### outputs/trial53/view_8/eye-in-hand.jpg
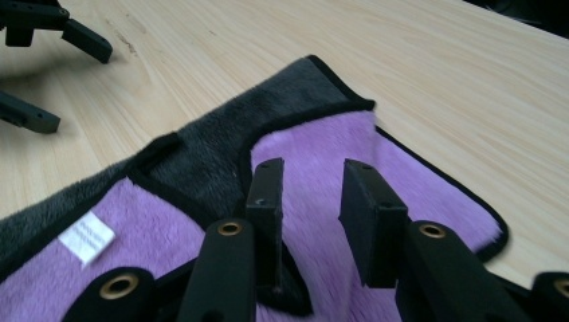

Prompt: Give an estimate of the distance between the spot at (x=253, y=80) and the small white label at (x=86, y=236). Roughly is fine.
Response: Approx. 18 cm

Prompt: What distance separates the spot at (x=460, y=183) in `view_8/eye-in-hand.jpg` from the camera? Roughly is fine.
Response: Approx. 19 cm

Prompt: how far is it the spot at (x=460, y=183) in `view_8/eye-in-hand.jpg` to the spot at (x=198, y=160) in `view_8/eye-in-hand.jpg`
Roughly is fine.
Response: Approx. 18 cm

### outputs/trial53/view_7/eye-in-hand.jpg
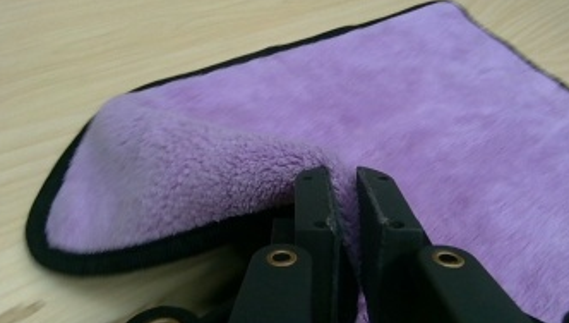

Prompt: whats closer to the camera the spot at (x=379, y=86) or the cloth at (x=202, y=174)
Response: The cloth at (x=202, y=174)

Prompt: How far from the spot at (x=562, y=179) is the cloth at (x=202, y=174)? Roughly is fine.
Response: Approx. 24 cm

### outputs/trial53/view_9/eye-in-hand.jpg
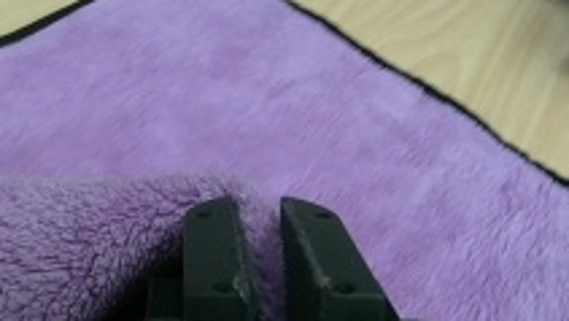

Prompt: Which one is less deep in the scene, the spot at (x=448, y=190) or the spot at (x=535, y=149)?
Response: The spot at (x=448, y=190)

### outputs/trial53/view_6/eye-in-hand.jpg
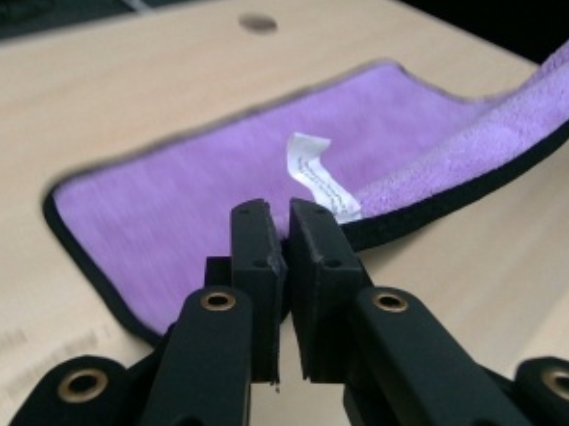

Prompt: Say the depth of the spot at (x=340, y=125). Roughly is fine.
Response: Approx. 38 cm

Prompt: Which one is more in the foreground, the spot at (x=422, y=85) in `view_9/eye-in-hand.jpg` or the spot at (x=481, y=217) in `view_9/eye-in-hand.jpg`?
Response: The spot at (x=481, y=217) in `view_9/eye-in-hand.jpg`

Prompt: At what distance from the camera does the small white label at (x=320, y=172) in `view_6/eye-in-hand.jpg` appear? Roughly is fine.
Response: Approx. 33 cm

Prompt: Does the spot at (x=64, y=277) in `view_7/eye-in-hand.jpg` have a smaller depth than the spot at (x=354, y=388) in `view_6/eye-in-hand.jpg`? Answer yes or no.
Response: No

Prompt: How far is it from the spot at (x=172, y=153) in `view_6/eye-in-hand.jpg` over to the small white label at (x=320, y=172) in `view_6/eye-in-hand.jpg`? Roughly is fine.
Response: Approx. 12 cm

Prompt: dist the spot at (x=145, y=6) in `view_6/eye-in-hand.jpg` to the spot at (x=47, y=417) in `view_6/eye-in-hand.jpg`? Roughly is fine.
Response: Approx. 241 cm

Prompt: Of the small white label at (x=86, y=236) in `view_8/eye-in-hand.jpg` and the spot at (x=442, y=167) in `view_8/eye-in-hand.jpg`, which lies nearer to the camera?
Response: The small white label at (x=86, y=236) in `view_8/eye-in-hand.jpg`

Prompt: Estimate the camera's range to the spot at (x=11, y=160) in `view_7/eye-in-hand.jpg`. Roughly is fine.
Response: Approx. 18 cm

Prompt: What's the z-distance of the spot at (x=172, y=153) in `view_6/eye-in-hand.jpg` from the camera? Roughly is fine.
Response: Approx. 32 cm

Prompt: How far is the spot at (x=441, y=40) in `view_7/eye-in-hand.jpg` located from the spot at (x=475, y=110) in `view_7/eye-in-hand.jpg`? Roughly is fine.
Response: Approx. 8 cm

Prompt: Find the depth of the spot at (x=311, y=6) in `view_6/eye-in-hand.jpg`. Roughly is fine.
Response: Approx. 58 cm

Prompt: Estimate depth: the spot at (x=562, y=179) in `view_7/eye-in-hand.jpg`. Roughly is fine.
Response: Approx. 23 cm

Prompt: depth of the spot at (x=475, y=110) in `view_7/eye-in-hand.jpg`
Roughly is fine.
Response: Approx. 26 cm

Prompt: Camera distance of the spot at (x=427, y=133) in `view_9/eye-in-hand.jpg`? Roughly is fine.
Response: Approx. 25 cm

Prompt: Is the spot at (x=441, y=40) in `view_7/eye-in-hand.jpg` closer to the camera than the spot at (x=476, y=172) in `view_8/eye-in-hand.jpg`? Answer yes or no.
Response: No

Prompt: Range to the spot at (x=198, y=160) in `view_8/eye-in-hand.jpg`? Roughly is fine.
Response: Approx. 20 cm

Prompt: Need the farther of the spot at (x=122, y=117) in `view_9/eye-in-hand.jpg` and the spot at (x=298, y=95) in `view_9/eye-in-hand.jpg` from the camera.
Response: The spot at (x=298, y=95) in `view_9/eye-in-hand.jpg`

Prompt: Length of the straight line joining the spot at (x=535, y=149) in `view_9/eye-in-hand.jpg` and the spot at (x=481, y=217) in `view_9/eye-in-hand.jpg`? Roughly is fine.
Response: Approx. 6 cm

